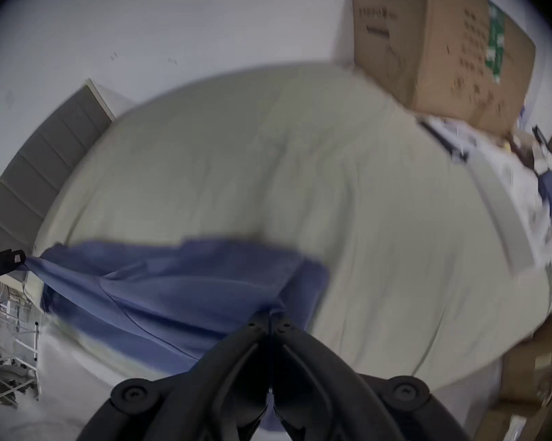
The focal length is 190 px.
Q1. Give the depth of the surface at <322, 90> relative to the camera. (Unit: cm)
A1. 48.4

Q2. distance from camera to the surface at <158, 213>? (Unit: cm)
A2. 30.6

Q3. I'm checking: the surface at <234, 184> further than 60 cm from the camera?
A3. no

